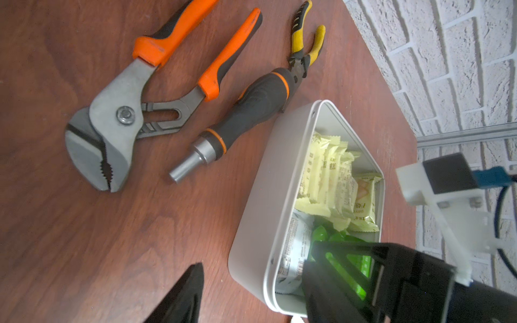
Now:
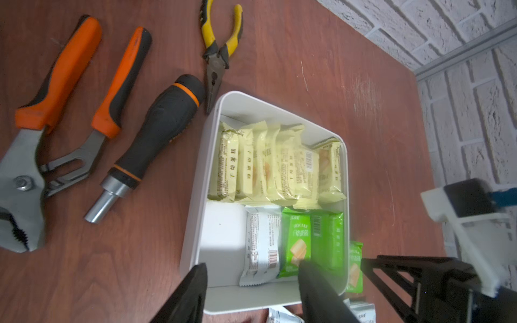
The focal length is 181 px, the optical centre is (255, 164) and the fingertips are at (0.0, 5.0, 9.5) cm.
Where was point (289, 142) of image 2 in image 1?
[346, 164]
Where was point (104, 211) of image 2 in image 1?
[187, 172]
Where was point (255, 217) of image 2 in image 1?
[295, 222]
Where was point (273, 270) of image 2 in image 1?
[296, 282]
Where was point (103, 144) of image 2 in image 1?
[199, 105]
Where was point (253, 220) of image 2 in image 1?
[293, 225]
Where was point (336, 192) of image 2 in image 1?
[371, 223]
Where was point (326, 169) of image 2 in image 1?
[363, 199]
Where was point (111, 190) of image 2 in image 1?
[202, 153]
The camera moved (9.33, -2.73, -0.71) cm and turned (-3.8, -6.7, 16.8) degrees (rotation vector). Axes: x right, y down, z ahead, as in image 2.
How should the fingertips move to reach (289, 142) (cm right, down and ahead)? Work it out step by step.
Match in image 1: (346, 164)
Lens distortion: small
With the camera's turn undone = (346, 164) rotated by (3.8, 6.7, -16.8) degrees = (369, 120)
Parallax in x = 369 - 289 = 80 px
Pixels from centre = 369 - 255 = 114 px
Depth = (focal length * move right - pixels from centre * move ahead) / parallax = (181 * 9.33 - 114 * (-0.71)) / 80 = (1688.73 - (-80.94)) / 80 = 1769.67 / 80 = 22.1 cm
Right of the camera ≈ 4.1 cm
Down from the camera ≈ -2.5 cm
Offset = (right, down, depth) - fingertips = (4.1, -2.5, 22.1) - (0.0, 5.0, 9.5) = (4.1, -7.5, 12.6) cm
Between the fingers? no
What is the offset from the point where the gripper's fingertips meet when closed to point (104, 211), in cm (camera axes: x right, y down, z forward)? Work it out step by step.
Match in image 1: (187, 172)
Lens distortion: small
With the camera's turn undone = (187, 172) rotated by (3.8, 6.7, -16.8) degrees = (213, 176)
Parallax in x = 213 - 104 = 109 px
Pixels from centre = 213 - 255 = -42 px
Depth = (focal length * move right - pixels from centre * move ahead) / parallax = (181 * 9.33 - (-42) * (-0.71)) / 109 = (1688.73 - 29.82) / 109 = 1658.91 / 109 = 15.2 cm
Right of the camera ≈ -12.7 cm
Down from the camera ≈ 3.7 cm
Offset = (right, down, depth) - fingertips = (-12.7, 3.7, 15.2) - (0.0, 5.0, 9.5) = (-12.7, -1.3, 5.7) cm
Between the fingers? no
